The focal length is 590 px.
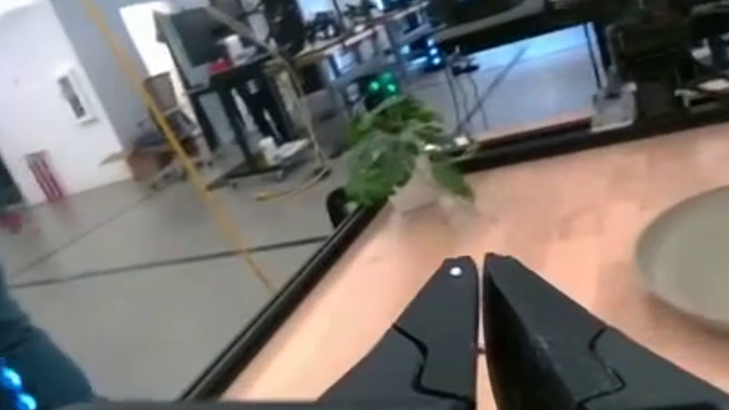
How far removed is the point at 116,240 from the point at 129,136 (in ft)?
4.522

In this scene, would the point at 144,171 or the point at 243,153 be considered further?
the point at 144,171

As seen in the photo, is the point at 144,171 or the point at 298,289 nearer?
the point at 298,289

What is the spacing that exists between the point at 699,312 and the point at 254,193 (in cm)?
403.0

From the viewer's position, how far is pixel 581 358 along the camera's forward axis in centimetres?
6.5

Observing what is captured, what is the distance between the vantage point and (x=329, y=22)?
470.3cm

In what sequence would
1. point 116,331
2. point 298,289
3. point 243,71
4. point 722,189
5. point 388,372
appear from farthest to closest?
point 243,71 > point 116,331 > point 298,289 > point 722,189 > point 388,372

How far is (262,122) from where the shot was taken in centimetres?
436.1

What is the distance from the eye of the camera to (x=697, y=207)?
1.496 feet

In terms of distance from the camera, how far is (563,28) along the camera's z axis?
54.0 cm

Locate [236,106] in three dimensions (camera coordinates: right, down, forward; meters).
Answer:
(-0.902, -0.711, 4.250)

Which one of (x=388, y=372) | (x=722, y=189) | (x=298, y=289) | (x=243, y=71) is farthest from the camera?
(x=243, y=71)

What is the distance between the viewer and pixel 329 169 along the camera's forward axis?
410.6cm

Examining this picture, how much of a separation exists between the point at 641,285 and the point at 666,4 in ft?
0.796

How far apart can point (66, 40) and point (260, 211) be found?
2.699m

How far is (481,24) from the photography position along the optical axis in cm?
118.3

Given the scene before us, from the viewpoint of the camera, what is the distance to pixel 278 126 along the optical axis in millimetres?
4412

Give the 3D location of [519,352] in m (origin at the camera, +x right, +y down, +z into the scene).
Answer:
(0.021, 0.020, 0.079)

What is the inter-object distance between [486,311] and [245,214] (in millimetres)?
3859

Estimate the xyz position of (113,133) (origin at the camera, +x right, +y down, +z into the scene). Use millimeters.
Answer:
(-2214, -645, 5381)

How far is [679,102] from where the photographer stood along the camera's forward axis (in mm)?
668

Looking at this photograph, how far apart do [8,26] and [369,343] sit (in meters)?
5.697

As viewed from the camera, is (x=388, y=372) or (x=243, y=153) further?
(x=243, y=153)
